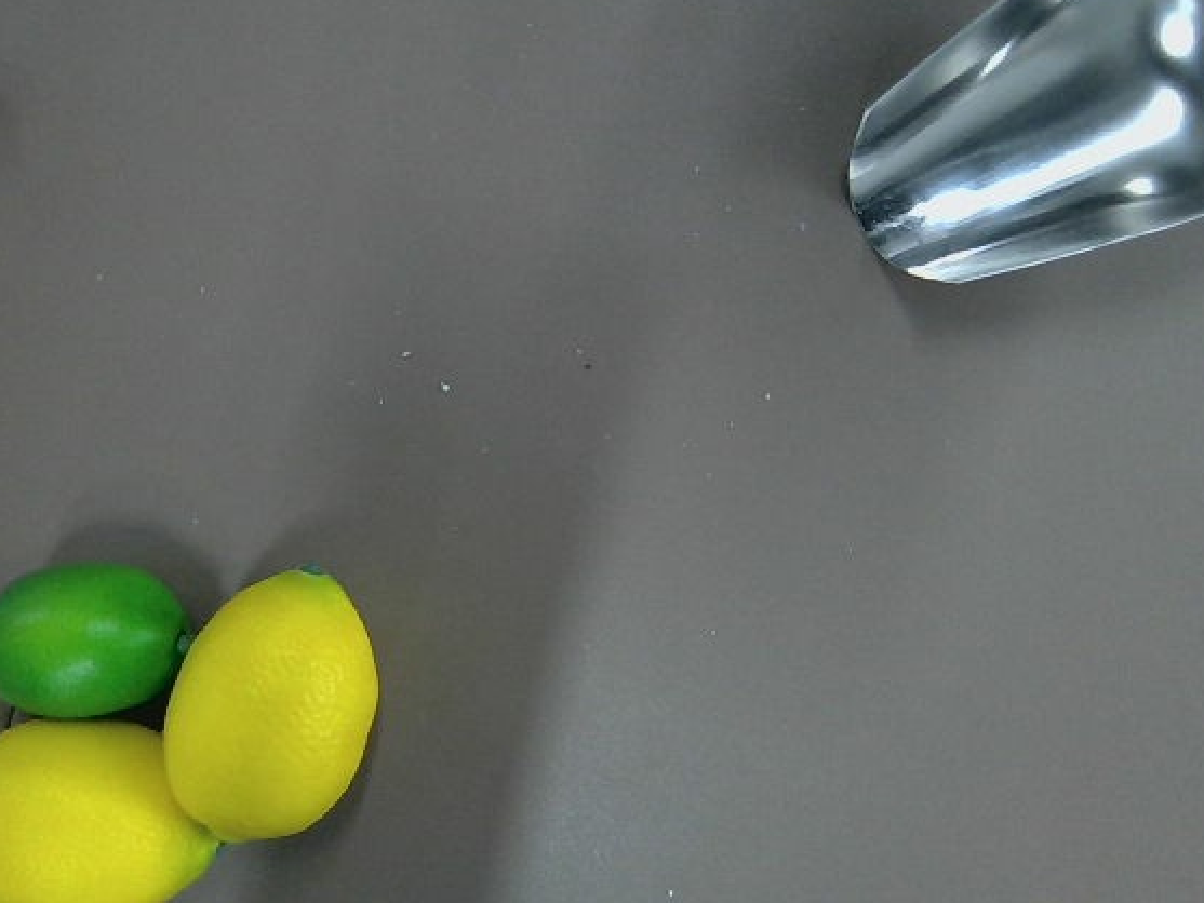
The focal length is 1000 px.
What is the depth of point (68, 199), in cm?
38.6
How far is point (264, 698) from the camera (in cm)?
31.7
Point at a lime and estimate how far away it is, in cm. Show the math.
Position in the image: (83, 640)
Edges: (83, 564), (83, 716)
Apparent size = 716 - 564 = 152 px
Actual size: about 5.1 cm
Distance from the camera = focal length * actual size / apparent size = 1000 * 5.1 / 152 = 33.6 cm
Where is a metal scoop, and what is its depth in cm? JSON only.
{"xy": [1094, 115], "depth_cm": 33.4}
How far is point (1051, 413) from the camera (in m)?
0.35
